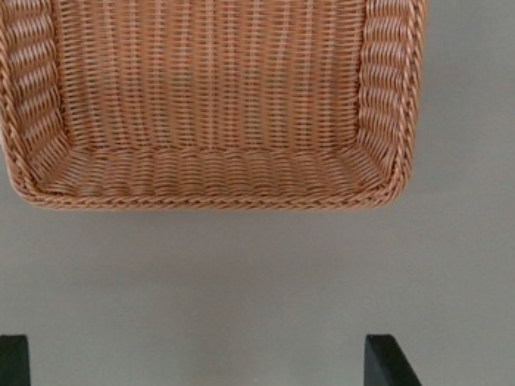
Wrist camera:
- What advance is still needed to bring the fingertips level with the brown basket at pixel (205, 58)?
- Roughly 357 mm ahead of the tips.
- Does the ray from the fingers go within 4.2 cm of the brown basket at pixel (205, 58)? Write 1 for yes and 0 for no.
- 0
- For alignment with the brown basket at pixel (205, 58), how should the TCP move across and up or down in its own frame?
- Go 16 mm to the left and 97 mm up.
